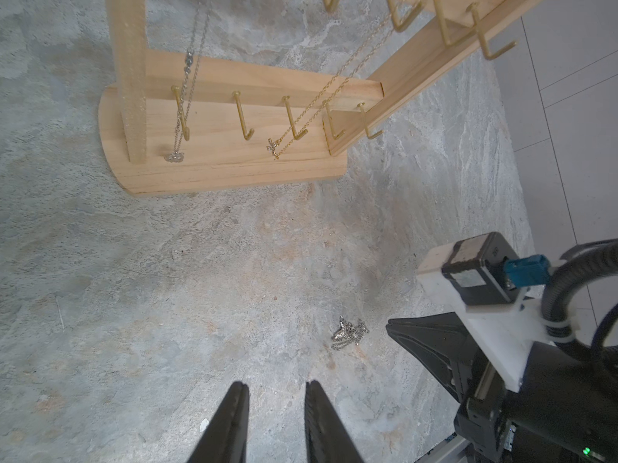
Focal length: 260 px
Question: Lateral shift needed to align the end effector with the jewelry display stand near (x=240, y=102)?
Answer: Left by 2.5 centimetres.

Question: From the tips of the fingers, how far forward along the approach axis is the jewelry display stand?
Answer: 13.5 centimetres.

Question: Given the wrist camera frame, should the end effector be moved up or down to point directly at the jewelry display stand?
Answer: Up.

